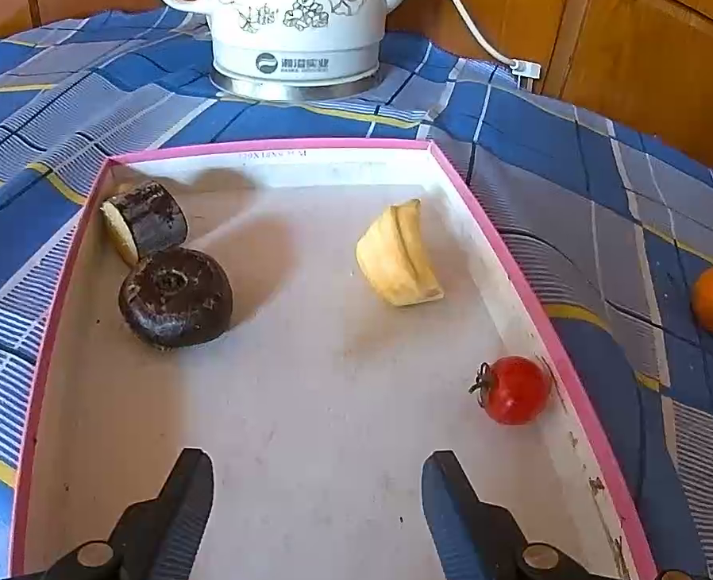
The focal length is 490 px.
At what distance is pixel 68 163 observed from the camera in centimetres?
26.8

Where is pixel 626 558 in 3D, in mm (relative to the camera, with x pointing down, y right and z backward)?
(84, 91, -124)

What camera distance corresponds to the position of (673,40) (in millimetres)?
405

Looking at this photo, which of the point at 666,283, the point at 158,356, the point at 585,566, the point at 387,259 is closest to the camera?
the point at 585,566

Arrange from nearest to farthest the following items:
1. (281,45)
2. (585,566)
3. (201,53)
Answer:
(585,566) → (281,45) → (201,53)

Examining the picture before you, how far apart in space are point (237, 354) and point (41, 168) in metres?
0.191

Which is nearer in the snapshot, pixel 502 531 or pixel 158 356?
pixel 502 531

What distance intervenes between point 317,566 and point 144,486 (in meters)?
0.065

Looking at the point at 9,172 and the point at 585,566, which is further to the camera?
the point at 9,172

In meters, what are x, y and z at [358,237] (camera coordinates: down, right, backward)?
(-0.027, 0.001, -0.249)

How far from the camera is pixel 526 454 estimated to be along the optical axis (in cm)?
17.2

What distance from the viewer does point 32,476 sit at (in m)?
0.118

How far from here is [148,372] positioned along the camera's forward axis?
0.586 ft

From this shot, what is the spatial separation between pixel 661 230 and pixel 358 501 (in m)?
0.314

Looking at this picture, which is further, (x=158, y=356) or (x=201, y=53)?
(x=201, y=53)

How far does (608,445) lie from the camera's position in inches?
5.82

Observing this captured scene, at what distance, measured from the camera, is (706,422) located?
20.0 centimetres

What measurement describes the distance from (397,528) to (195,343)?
10.3 cm

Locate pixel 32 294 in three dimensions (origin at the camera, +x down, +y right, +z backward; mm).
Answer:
(-1, -158, -202)

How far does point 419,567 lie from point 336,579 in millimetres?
27

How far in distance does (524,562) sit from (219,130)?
325mm

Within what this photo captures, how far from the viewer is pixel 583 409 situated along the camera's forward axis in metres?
0.159

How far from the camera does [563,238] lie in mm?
279
